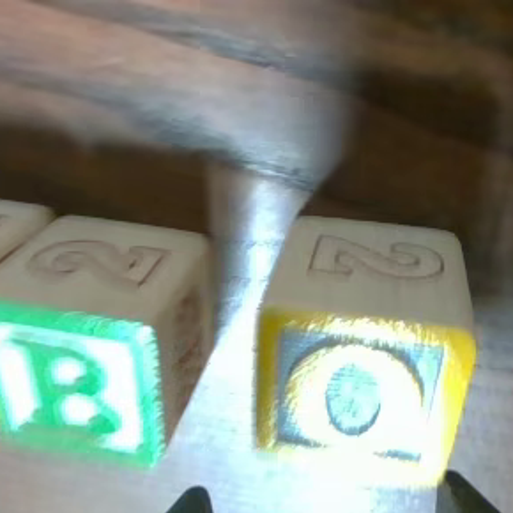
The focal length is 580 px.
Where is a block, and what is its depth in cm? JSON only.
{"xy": [367, 319], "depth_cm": 7.6}
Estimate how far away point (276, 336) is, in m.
0.078
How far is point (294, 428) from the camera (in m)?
0.085
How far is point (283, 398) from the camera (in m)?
0.083
